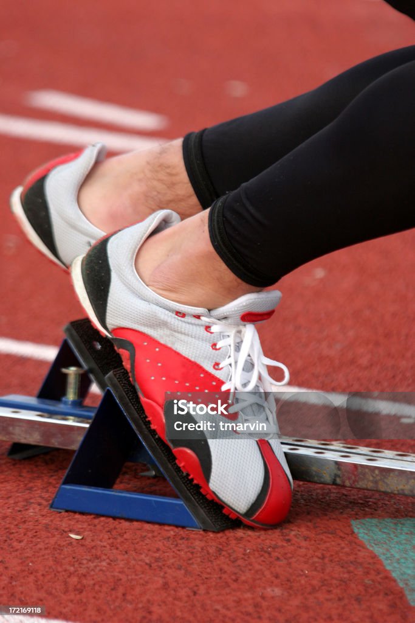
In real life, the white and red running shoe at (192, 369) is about 28 cm long.
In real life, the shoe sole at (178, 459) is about 28 cm long.
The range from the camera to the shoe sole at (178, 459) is 104 cm.
